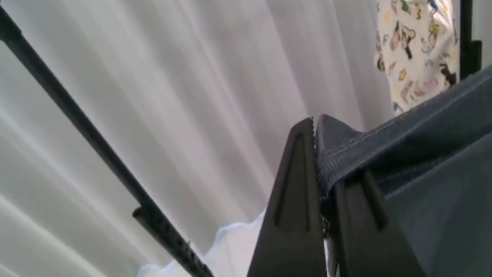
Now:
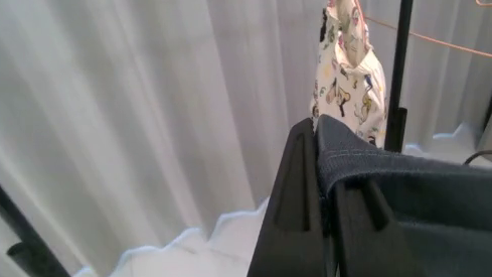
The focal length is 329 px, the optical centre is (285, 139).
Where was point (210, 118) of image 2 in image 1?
[277, 93]
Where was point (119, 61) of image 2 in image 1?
[188, 51]
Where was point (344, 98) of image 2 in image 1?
[409, 36]
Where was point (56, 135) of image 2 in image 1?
[147, 127]
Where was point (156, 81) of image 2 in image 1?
[223, 64]
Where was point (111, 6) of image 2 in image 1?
[174, 0]
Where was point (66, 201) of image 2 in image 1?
[164, 185]
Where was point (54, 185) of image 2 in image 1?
[153, 172]
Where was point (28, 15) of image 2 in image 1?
[110, 23]
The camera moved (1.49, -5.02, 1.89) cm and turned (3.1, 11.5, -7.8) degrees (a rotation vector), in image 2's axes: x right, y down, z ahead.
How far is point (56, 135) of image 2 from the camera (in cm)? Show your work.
In image 1: (147, 127)
Lens distortion: small
Without the rotation = (147, 127) rotated by (-3.1, -11.5, 7.8) degrees = (64, 119)
Disparity in y = 119 - 135 = -16 px
Pixels from centre = 119 - 139 = -20 px
Depth = (focal length * move down - pixels from centre * move ahead) / disparity = (329 * (-5.02) - (-20) * 1.89) / (-16) = (-1651.58 - (-37.8)) / (-16) = -1613.78 / (-16) = 100.9 cm
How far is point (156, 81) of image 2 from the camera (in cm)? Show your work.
In image 1: (223, 64)
Lens distortion: small
Without the rotation = (223, 64) rotated by (-3.1, -11.5, 7.8) degrees = (163, 66)
Disparity in y = 66 - 81 = -15 px
Pixels from centre = 66 - 139 = -73 px
Depth = (focal length * move down - pixels from centre * move ahead) / disparity = (329 * (-5.02) - (-73) * 1.89) / (-15) = (-1651.58 - (-137.97)) / (-15) = -1513.61 / (-15) = 100.9 cm
